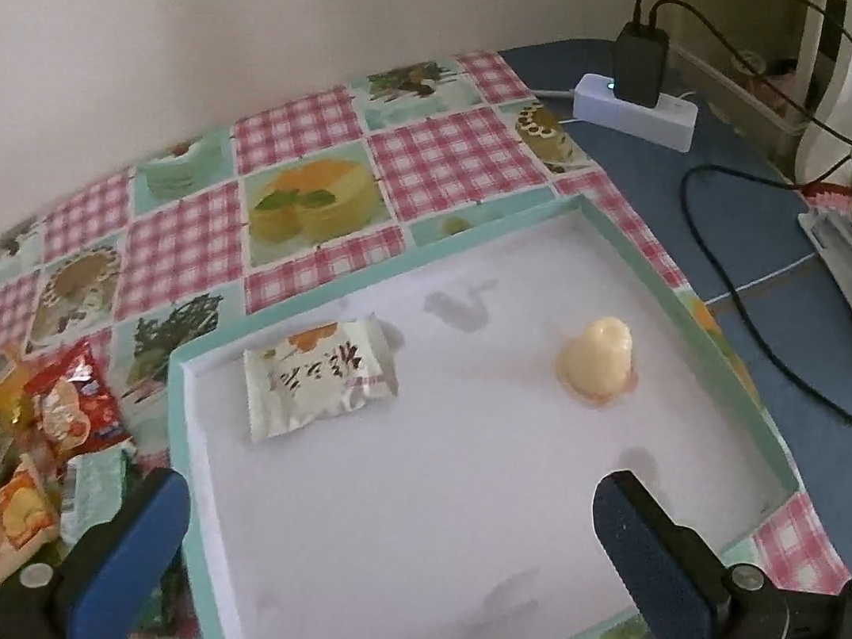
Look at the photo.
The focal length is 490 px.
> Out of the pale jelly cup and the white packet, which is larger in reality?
the white packet
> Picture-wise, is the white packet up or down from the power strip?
down
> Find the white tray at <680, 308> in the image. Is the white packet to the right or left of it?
left
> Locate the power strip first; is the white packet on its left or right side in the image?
left
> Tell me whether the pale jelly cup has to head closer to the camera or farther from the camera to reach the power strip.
farther
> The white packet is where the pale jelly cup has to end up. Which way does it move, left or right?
left
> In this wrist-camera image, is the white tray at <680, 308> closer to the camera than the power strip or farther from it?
closer
